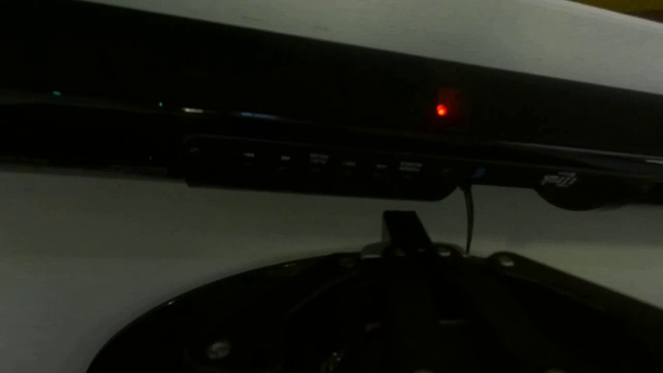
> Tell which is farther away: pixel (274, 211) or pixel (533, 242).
Pixel (533, 242).
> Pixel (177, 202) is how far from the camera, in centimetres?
Approximately 23.1 cm.
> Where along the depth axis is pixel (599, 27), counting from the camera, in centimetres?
Approximately 24.1 cm.
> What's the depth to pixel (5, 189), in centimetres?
Approximately 20.8 cm.
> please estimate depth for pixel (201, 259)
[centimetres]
Approximately 24.7 cm.
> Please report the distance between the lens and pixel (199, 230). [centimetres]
Approximately 24.0 cm.
